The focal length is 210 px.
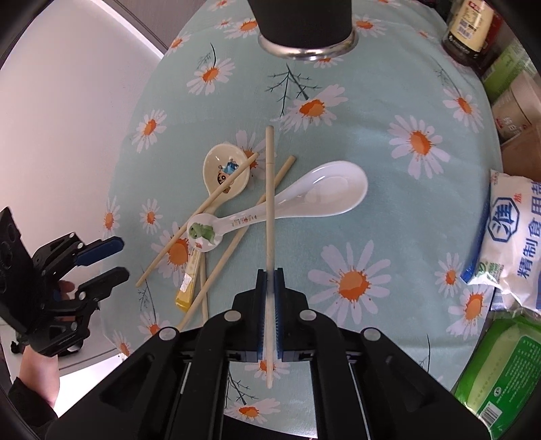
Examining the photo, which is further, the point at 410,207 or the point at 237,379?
the point at 237,379

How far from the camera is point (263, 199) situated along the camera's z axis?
6.37 inches

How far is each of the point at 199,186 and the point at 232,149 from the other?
0.164 ft

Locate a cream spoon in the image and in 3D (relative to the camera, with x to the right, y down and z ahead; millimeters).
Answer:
[224,172], at (-37, -44, 171)

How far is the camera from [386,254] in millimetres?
137

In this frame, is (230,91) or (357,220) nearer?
(357,220)

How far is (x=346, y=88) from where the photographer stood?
0.494 ft

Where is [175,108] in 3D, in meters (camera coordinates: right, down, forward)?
(-0.108, -0.136, 0.198)

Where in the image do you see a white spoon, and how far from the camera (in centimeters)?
(324, 191), 13.9 centimeters

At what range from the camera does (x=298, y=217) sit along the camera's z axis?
6.14 inches

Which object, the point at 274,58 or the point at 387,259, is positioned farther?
the point at 274,58

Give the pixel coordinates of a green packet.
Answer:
(507,365)

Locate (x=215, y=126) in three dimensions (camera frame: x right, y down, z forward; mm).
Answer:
(-51, -96, 181)

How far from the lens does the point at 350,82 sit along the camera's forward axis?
5.89 inches

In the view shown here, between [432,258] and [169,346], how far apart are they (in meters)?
0.179

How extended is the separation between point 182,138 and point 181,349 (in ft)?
0.643

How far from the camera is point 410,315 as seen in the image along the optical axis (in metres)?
0.127

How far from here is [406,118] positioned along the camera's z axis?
0.135 m

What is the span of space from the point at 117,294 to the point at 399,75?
413 mm

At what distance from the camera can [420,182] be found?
0.131 metres

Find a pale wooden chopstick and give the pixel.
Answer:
(269, 190)
